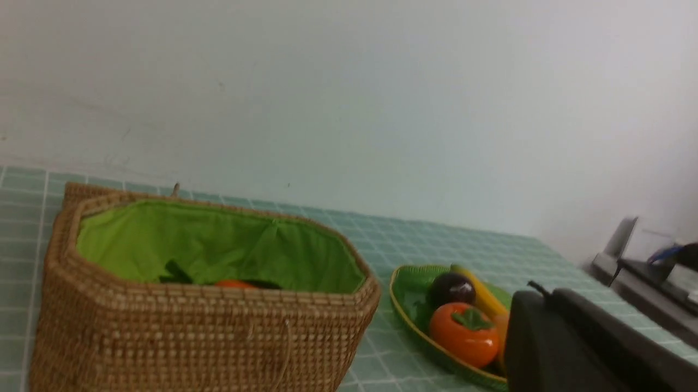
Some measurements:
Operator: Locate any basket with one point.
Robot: (206, 337)
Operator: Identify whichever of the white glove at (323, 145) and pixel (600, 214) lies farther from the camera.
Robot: Not in view
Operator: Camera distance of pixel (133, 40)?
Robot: 64.3 centimeters
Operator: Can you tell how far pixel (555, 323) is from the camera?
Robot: 9.9 centimeters
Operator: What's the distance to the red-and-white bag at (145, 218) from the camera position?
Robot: Red-and-white bag not visible
